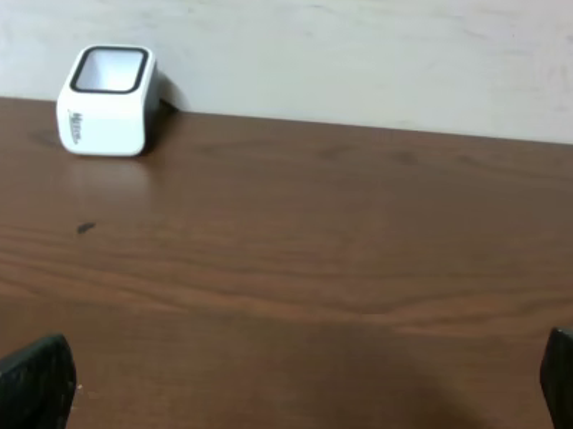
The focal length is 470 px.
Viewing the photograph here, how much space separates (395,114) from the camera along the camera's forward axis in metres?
0.582

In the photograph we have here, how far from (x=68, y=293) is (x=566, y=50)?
56.8 cm

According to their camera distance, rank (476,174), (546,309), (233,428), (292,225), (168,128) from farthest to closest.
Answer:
(168,128)
(476,174)
(292,225)
(546,309)
(233,428)

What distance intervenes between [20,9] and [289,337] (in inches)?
20.53

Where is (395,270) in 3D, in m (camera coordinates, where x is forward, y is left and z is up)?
(0.363, -0.086, -0.044)

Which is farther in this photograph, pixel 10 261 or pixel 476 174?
pixel 476 174

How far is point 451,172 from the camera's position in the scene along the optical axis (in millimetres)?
502

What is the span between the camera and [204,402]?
0.263 meters

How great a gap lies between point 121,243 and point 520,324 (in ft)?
0.999

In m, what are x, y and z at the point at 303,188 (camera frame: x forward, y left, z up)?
(0.459, -0.017, 0.026)

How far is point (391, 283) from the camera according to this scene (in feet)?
1.149

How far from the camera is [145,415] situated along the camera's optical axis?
25.5 centimetres

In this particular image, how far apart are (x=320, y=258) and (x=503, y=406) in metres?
0.162

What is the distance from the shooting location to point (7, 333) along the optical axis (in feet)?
0.977

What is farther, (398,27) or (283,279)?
(398,27)

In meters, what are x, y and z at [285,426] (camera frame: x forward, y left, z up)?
(0.253, 0.001, -0.114)

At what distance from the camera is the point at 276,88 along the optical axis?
0.580 m

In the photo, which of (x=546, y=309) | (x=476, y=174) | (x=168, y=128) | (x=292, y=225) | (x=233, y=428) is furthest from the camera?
(x=168, y=128)

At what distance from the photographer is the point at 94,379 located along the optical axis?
27.3 centimetres

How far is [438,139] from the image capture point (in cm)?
57.3

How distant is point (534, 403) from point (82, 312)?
11.36 inches

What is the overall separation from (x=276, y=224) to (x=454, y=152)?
0.857ft
